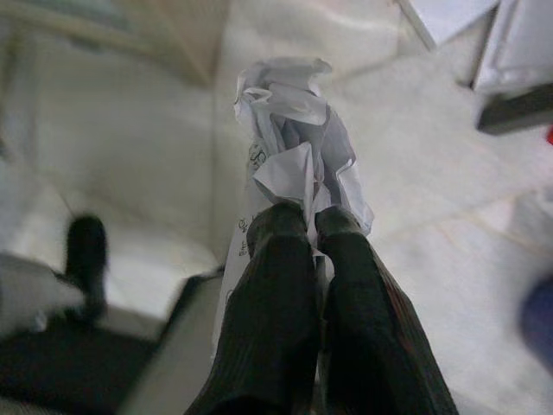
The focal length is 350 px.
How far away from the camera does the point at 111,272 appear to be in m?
0.647

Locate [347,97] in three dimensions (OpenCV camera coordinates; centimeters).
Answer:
(12.9, -19.0, 62.7)

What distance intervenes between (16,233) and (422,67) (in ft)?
2.599

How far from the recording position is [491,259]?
2.191 ft

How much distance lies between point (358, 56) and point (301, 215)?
24.21 inches

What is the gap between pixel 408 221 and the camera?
652 mm

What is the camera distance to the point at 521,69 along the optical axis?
541mm

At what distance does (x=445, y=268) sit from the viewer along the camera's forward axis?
66.6cm

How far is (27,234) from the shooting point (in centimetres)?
63.5

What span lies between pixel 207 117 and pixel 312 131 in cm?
55.0

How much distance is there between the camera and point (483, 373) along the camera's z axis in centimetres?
70.1

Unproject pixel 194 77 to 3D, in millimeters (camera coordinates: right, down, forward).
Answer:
(-142, -221, 613)

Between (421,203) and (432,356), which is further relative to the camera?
(421,203)

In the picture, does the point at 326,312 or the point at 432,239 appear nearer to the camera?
the point at 326,312

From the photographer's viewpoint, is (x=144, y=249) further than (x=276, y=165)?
Yes

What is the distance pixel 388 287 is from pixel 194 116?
1.985ft

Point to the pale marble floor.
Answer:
[130, 156]

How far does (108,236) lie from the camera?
64.0cm
